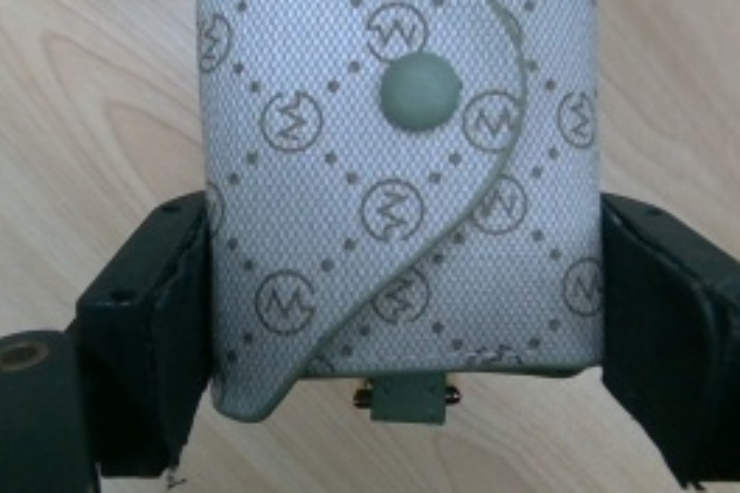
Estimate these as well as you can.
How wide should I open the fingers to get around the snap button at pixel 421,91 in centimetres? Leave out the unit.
1.1
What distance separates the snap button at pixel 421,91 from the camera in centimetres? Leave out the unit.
8.0
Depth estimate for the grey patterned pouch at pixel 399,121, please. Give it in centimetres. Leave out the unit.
8.1
